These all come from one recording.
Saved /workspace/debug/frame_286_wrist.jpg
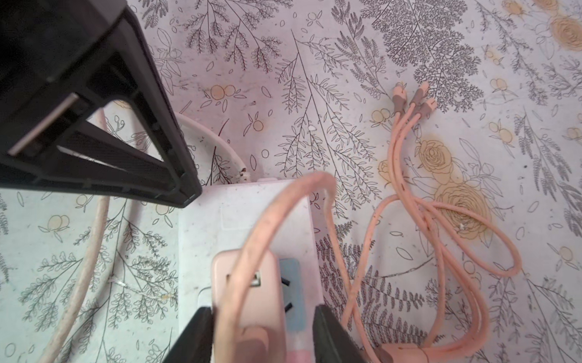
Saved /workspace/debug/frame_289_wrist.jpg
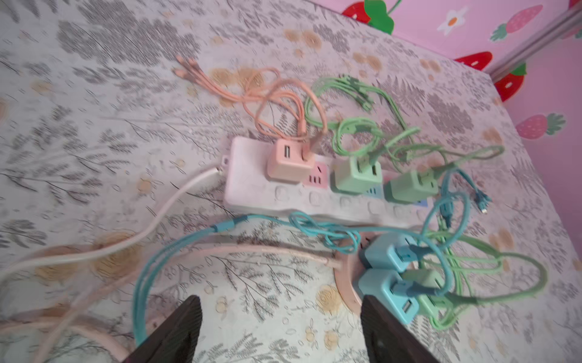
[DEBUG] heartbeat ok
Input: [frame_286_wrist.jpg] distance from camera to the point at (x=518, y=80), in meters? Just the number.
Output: 0.25
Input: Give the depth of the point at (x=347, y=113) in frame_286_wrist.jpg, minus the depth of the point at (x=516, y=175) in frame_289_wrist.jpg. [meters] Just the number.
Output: -0.26
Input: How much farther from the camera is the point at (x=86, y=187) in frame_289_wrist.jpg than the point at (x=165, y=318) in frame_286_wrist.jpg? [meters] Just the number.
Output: 0.04
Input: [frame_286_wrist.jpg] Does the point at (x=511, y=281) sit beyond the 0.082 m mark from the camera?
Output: Yes
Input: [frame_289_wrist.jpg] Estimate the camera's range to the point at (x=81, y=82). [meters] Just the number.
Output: 0.23
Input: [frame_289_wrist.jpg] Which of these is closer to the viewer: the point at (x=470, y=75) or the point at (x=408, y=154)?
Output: point at (x=408, y=154)
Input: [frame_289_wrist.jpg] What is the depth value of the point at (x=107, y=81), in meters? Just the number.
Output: 0.24
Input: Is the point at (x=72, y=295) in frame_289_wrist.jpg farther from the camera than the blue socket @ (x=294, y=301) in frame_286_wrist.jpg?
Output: Yes
